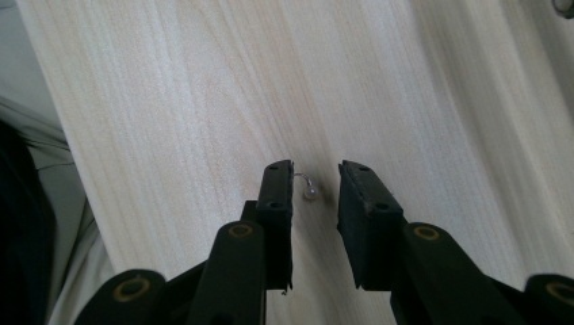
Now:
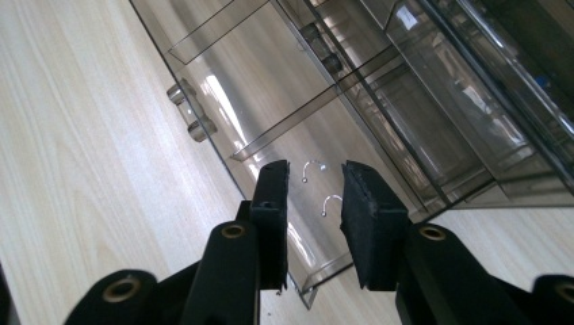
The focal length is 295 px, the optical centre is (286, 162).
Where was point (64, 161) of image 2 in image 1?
[188, 28]
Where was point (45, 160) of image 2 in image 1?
[154, 20]
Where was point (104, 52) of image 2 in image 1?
out of view
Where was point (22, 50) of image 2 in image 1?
out of view
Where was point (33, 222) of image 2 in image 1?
[132, 123]
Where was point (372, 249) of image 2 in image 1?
on the gripper
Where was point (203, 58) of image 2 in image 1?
out of view
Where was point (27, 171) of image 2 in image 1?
[122, 34]
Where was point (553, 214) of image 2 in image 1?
out of view
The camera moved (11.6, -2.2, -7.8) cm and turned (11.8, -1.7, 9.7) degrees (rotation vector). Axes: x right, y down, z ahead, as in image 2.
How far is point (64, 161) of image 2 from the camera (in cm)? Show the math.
Match in image 1: (188, 28)
Lens distortion: small
Without the rotation = (188, 28) rotated by (-11.8, 1.7, -9.7) degrees = (189, 112)
Shift in x = 189 − 64 = 125 px
Pixels from centre = 189 − 286 = -97 px
Depth = (focal length × move right − pixels from centre × move ahead) ÷ shift = (295 × 11.6 − (-97) × (-7.8)) ÷ 125 = (3422 − 756.6) ÷ 125 = 2665.4 ÷ 125 = 21.3 cm
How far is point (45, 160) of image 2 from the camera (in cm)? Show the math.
Match in image 1: (154, 20)
Lens distortion: small
Without the rotation = (154, 20) rotated by (-11.8, 1.7, -9.7) degrees = (157, 111)
Shift in x = 157 − 45 = 112 px
Pixels from centre = 157 − 286 = -129 px
Depth = (focal length × move right − pixels from centre × move ahead) ÷ shift = (295 × 11.6 − (-129) × (-7.8)) ÷ 112 = (3422 − 1006.2) ÷ 112 = 2415.8 ÷ 112 = 21.6 cm
